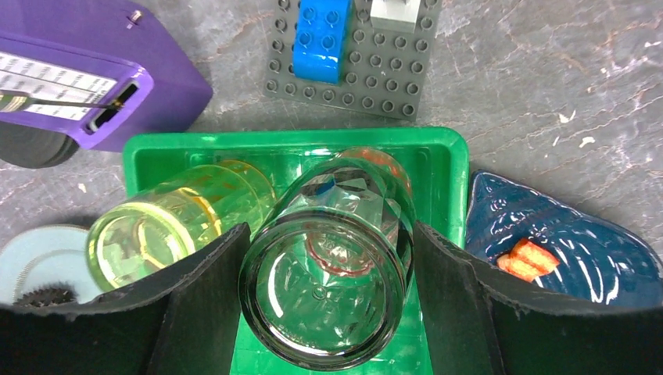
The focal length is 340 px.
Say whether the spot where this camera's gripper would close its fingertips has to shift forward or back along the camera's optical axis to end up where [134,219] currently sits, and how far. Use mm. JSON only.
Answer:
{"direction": "forward", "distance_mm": 30}

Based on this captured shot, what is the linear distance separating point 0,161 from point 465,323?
17.93 inches

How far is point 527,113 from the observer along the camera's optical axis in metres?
0.260

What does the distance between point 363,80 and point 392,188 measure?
13.6 centimetres

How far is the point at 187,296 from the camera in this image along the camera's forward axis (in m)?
0.080

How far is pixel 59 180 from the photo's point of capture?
1.091 feet

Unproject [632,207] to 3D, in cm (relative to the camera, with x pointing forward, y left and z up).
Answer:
(26.1, -23.2, -1.6)

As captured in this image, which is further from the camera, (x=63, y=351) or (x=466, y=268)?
(x=466, y=268)

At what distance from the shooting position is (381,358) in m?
0.312

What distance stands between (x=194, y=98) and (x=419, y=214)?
210 mm

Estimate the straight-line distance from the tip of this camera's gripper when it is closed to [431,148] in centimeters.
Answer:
11.1

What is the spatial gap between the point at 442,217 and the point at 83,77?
0.252 m

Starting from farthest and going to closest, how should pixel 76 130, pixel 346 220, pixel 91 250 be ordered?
pixel 76 130 > pixel 91 250 > pixel 346 220

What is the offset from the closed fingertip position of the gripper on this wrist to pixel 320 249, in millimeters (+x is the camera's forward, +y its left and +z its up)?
(-27, 4, -3)

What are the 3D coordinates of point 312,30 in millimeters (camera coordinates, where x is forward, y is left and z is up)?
(227, 17, 107)

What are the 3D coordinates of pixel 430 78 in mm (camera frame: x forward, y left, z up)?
(267, -74, 87)

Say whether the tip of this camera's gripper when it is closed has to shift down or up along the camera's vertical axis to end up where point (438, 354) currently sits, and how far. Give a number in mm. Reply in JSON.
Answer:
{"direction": "down", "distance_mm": 36}

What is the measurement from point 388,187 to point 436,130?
0.077 meters

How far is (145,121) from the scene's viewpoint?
0.254 metres

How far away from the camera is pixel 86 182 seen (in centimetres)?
32.8

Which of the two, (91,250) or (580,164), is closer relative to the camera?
(91,250)

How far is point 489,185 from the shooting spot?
24.5 cm

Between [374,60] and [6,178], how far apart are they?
386 mm

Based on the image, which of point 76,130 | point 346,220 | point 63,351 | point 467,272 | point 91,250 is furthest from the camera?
point 76,130

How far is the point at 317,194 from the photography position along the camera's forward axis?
137 millimetres

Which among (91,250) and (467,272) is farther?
(91,250)

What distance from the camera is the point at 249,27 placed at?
0.280 metres
